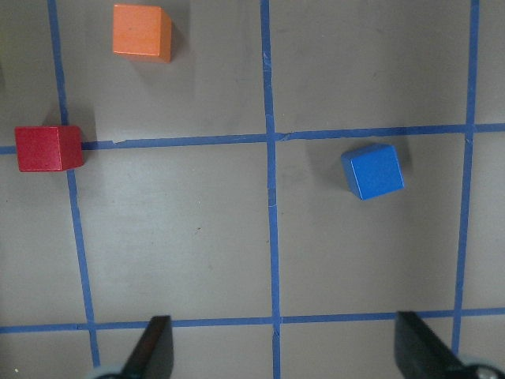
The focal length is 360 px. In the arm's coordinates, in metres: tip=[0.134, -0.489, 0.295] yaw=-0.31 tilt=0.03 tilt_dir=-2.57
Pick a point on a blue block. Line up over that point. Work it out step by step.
Blue block: pixel (372, 170)
Where the gripper would land: (269, 208)
Offset right in the picture ≈ 0.111 m
Offset up in the picture ≈ 0.049 m
Picture right, in the arm's axes = (cos(yaw), sin(yaw)) = (cos(-0.31), sin(-0.31)) = (0.952, -0.305)
Picture up, in the arm's axes = (-sin(yaw), cos(yaw)) = (0.305, 0.952)
Move = offset right × picture right + offset up × picture up = 0.111 × (0.952, -0.305) + 0.049 × (0.305, 0.952) = (0.121, 0.013) m
Goal = tip + move = (0.134, -0.489) + (0.121, 0.013) = (0.255, -0.476) m
Length of the move = √(0.121² + 0.013²) = 0.122 m
Lined up before moving (within 0.02 m)? 0.122 ≥ 0.02, so no
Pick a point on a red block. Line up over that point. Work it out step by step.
Red block: pixel (46, 148)
Where the gripper would land: (269, 208)
Offset right in the picture ≈ -0.244 m
Offset up in the picture ≈ 0.078 m
Picture right, in the arm's axes = (cos(yaw), sin(yaw)) = (cos(-0.31), sin(-0.31)) = (0.952, -0.305)
Picture up, in the arm's axes = (-sin(yaw), cos(yaw)) = (0.305, 0.952)
Move = offset right × picture right + offset up × picture up = -0.244 × (0.952, -0.305) + 0.078 × (0.305, 0.952) = (-0.208, 0.149) m
Goal = tip + move = (0.134, -0.489) + (-0.208, 0.149) = (-0.074, -0.340) m
Length of the move = √((-0.208)² + 0.149²) = 0.256 m
Lined up before moving (within 0.02 m)? 0.256 ≥ 0.02, so no
